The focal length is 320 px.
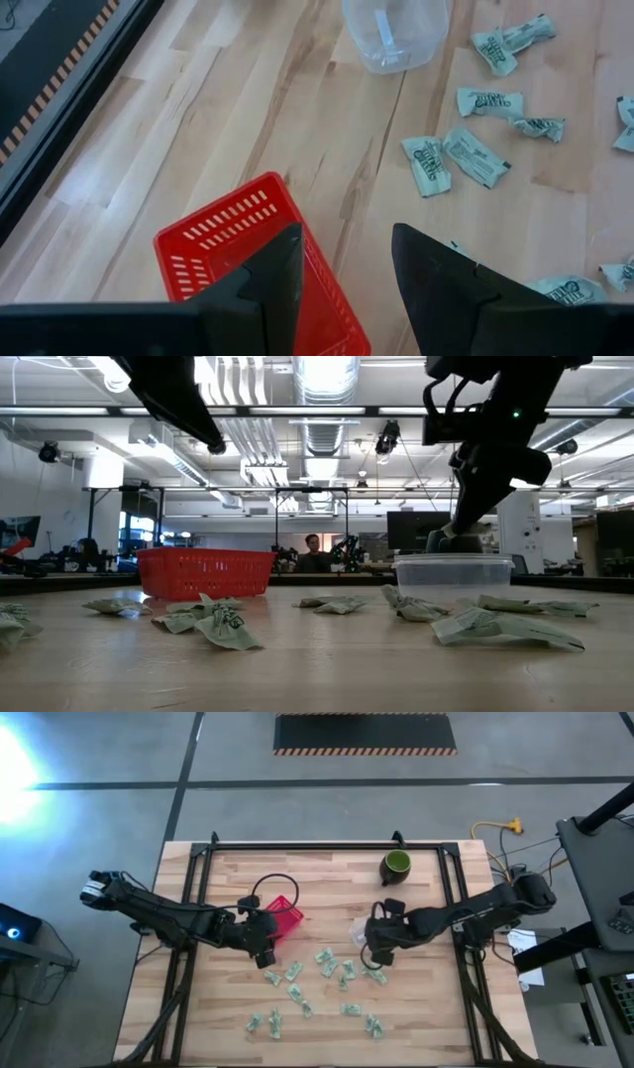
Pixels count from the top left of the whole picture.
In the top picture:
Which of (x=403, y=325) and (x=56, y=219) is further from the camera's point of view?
(x=56, y=219)

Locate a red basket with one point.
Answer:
(233,262)

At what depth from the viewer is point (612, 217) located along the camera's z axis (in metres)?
0.26

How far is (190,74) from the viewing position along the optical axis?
393 millimetres

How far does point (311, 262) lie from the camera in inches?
10.99

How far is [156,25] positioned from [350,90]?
29.7cm

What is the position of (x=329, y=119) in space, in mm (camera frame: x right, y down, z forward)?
(10, -65, 337)

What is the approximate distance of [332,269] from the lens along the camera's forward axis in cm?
27.8

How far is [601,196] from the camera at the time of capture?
0.870 ft

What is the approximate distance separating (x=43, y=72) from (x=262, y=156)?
7.005ft

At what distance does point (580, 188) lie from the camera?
0.27 m

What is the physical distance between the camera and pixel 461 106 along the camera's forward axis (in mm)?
315

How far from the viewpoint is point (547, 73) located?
12.49 inches

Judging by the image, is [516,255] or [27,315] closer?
[27,315]

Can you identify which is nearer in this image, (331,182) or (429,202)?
(429,202)

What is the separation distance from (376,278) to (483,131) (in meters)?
0.17

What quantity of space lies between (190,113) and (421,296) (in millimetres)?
353

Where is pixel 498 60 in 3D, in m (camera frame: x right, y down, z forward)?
(0.184, -0.124, 0.327)
